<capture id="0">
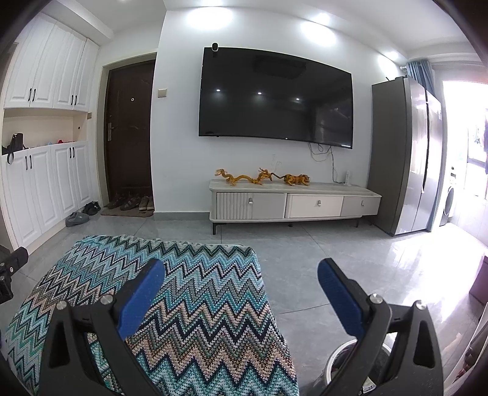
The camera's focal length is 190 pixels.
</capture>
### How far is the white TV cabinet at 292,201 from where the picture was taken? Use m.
about 1.56 metres

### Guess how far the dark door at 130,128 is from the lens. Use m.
about 1.99 metres

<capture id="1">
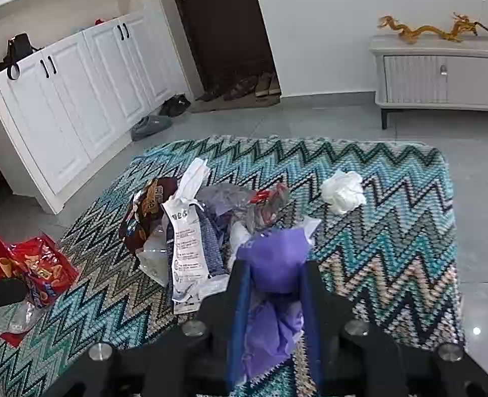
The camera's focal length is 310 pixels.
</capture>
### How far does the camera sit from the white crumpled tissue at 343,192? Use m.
about 0.34 metres

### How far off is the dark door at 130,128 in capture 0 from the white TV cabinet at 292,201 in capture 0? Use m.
about 2.18 metres

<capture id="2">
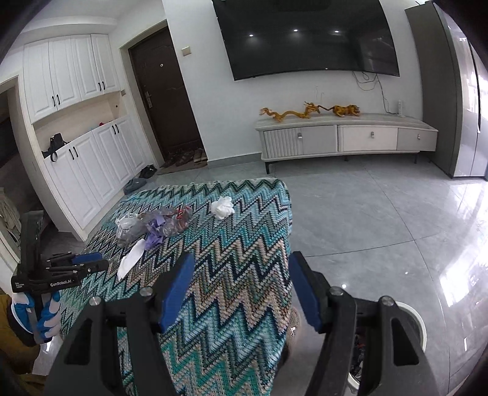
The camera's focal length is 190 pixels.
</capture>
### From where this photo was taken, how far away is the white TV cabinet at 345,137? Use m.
about 1.24 metres

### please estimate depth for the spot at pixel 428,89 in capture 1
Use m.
about 1.13 metres

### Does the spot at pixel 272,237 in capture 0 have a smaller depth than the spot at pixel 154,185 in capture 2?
yes

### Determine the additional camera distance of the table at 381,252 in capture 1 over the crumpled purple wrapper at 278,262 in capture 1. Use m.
about 0.18 metres

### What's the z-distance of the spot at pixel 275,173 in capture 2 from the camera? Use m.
about 1.52 metres

